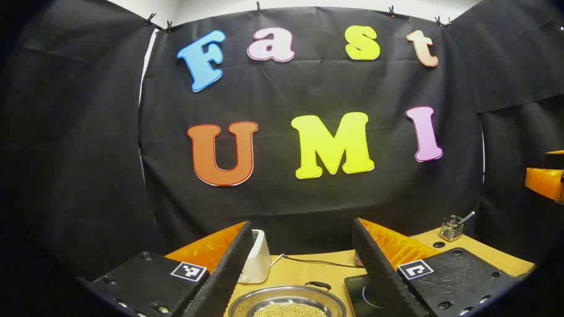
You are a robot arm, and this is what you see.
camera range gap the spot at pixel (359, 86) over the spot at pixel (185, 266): 0.715 meters.
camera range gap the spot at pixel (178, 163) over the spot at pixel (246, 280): 0.326 meters.
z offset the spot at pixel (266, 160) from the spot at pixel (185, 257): 0.714 meters.
